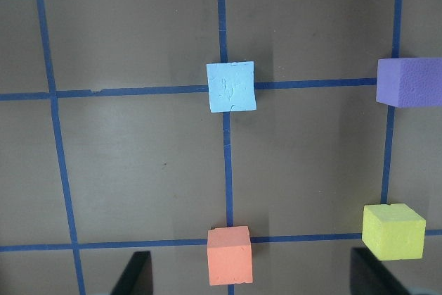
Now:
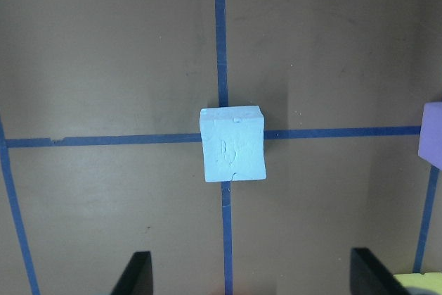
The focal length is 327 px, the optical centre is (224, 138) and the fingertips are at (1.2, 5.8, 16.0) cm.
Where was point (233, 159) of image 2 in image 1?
[232, 94]
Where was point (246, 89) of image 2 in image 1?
[241, 49]
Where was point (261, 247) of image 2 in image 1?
[256, 181]
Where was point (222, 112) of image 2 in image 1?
[223, 63]
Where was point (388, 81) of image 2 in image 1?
[349, 42]
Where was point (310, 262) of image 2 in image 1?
[296, 194]
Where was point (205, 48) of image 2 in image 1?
[210, 19]
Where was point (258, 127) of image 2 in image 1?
[250, 69]
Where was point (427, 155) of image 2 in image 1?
[383, 99]
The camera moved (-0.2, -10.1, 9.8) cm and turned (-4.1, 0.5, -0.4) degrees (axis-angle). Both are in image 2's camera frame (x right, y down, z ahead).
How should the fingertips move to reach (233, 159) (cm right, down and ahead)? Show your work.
Same point in image 1: (232, 94)
Lens distortion: small
With the camera's turn undone = (232, 94) rotated by (4.1, -0.5, 0.4) degrees = (230, 70)
Parallax in y = 70 − 159 = -89 px
Pixels from centre = 70 − 138 = -68 px
Depth = (focal length × move down − pixels from centre × move ahead) ÷ parallax = (327 × (-10.1) − (-68) × 9.8) ÷ (-89) = (-3302.7 − (-666.4)) ÷ (-89) = -2636.3 ÷ (-89) = 29.6 cm
Right of the camera = (x − centre x) × depth ÷ focal length = (233 − 224) × 29.6 ÷ 327 = 0.8 cm
Down from the camera = (y − centre y) × depth ÷ focal length = (159 − 138) × 29.6 ÷ 327 = 1.9 cm
From the fingertips = (right, down, depth) − fingertips = (0.8, 1.9, 29.6) − (1.2, 5.8, 16.0) = (-0.4, -3.9, 13.6) cm
Between the fingers? no
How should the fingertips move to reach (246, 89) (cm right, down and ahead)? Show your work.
Same point in image 1: (241, 49)
Lens distortion: small
With the camera's turn undone = (241, 49) rotated by (4.1, -0.5, 0.4) degrees = (239, 23)
Parallax in y = 23 − 89 = -66 px
Pixels from centre = 23 − 138 = -115 px
Depth = (focal length × move down − pixels from centre × move ahead) ÷ parallax = (327 × (-10.1) − (-115) × 9.8) ÷ (-66) = (-3302.7 − (-1127)) ÷ (-66) = -2175.7 ÷ (-66) = 33.0 cm
Right of the camera = (x − centre x) × depth ÷ focal length = (246 − 224) × 33.0 ÷ 327 = 2.2 cm
Down from the camera = (y − centre y) × depth ÷ focal length = (89 − 138) × 33.0 ÷ 327 = -4.9 cm
From the fingertips = (right, down, depth) − fingertips = (2.2, -4.9, 33.0) − (1.2, 5.8, 16.0) = (1.0, -10.7, 17.0) cm
Between the fingers? no
